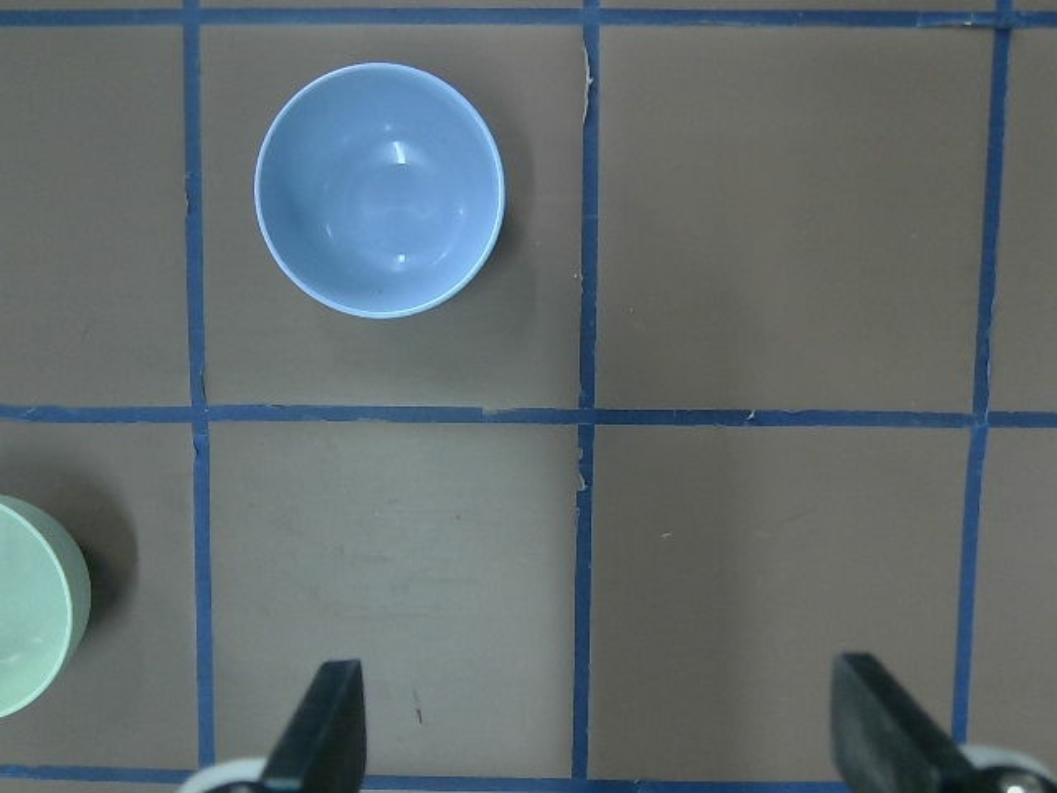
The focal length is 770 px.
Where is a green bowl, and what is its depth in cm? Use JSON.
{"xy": [25, 602], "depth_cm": 47.9}
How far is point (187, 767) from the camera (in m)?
0.50
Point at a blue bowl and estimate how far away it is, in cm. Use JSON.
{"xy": [379, 187], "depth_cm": 45.6}
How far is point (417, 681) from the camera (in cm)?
48.9
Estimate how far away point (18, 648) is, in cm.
47.8
